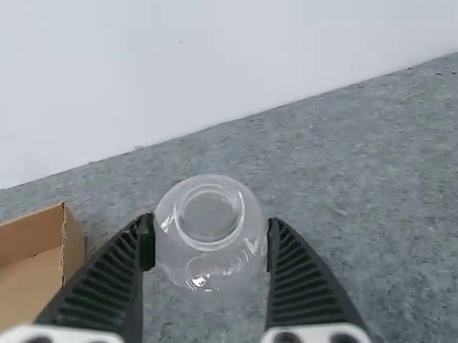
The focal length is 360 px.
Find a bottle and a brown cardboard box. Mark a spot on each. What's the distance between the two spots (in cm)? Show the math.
Bottle: pixel (210, 224), depth ≈ 12.4 cm
Brown cardboard box: pixel (22, 259), depth ≈ 38.6 cm
Difference across the image ≈ 22.9 cm
Depth difference = 38.6 - 12.4 = 26.2 cm
Total distance = √(difference across the image² + depth difference²) = √(22.9² + 26.2²) = 34.8 cm
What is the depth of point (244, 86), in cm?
51.1
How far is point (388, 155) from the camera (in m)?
0.41
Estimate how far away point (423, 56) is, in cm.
55.8
